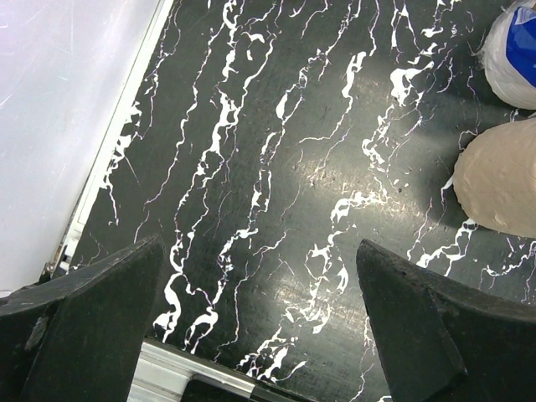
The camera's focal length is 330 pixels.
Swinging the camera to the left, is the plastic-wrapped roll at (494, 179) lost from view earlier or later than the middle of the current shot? Earlier
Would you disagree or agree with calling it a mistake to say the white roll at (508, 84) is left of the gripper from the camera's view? Agree
